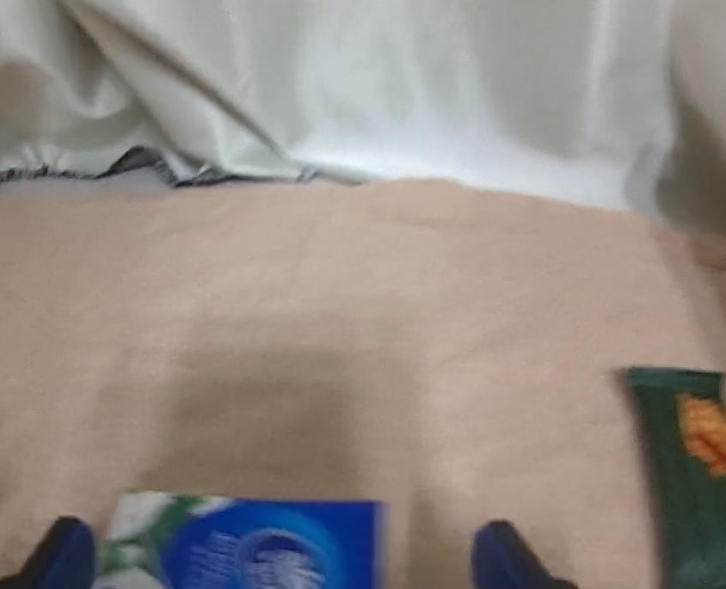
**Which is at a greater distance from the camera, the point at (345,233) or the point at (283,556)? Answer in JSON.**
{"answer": "point at (345,233)"}

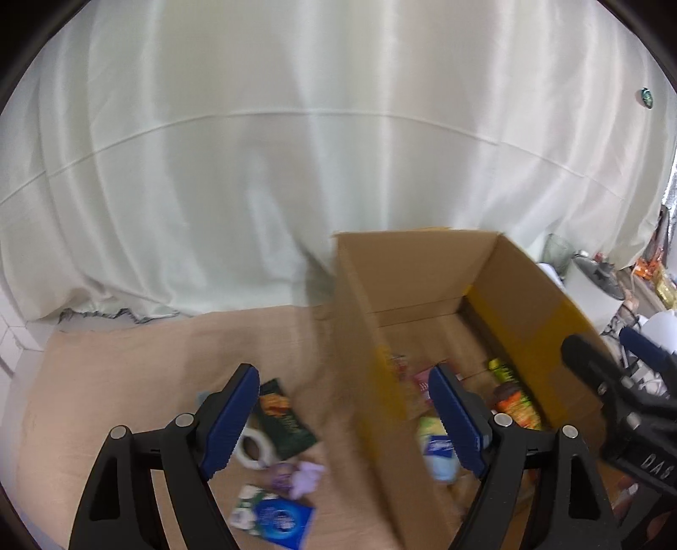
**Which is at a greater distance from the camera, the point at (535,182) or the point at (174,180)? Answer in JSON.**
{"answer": "point at (535,182)"}

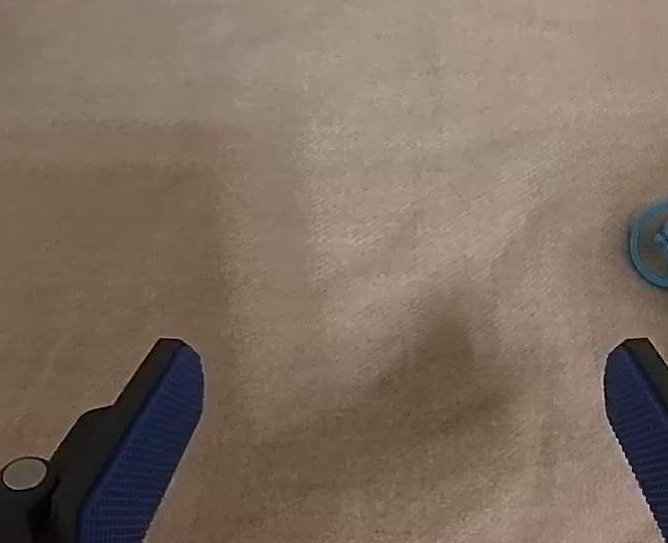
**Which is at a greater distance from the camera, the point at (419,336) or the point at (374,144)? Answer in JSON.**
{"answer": "point at (374,144)"}

